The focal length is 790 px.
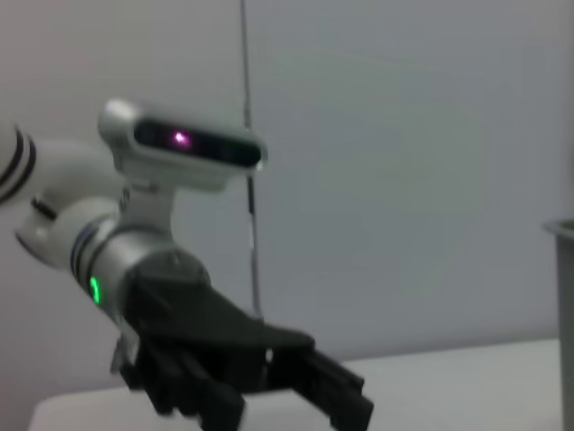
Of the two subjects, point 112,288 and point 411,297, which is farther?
point 411,297

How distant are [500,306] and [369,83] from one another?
297 mm

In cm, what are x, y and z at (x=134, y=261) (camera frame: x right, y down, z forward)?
(-8.9, 2.7, 46.9)

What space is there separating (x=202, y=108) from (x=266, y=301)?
22.1 centimetres

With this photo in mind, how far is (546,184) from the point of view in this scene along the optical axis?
0.882 meters

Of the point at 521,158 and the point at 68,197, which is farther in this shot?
the point at 521,158

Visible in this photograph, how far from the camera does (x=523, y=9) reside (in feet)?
2.790

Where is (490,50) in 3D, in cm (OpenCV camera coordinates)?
(22.3, -18.2, 85.3)

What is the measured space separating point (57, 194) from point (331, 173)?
37.8cm

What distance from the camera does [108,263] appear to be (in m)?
0.478

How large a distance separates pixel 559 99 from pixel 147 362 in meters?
0.621

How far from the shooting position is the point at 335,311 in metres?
0.879

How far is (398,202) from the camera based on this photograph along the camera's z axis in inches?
34.20

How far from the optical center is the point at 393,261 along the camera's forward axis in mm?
878

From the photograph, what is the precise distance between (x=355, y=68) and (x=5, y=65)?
356 millimetres

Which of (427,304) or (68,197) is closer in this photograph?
(68,197)

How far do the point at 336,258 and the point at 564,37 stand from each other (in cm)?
35.2

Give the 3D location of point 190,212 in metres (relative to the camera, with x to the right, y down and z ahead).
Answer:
(-0.103, -0.003, 0.849)

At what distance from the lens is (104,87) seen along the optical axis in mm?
820

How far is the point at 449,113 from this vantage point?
2.820ft

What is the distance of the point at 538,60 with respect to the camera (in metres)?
0.860
